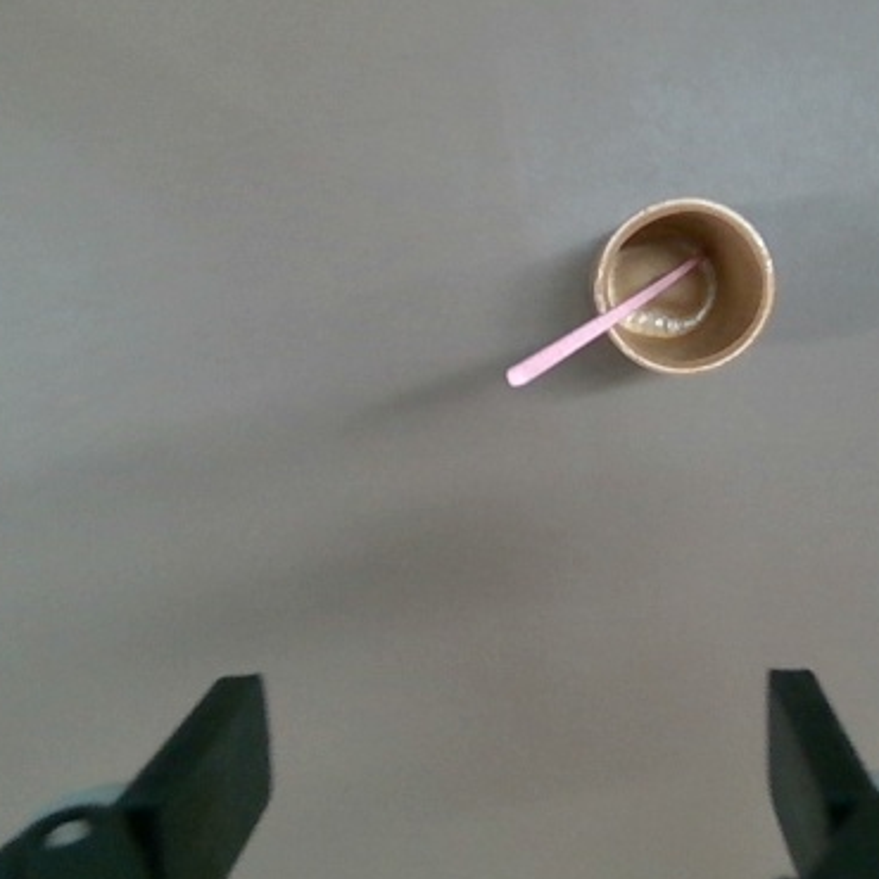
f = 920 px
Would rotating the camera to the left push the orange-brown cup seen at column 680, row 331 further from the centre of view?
yes
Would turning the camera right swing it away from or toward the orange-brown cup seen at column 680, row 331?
toward
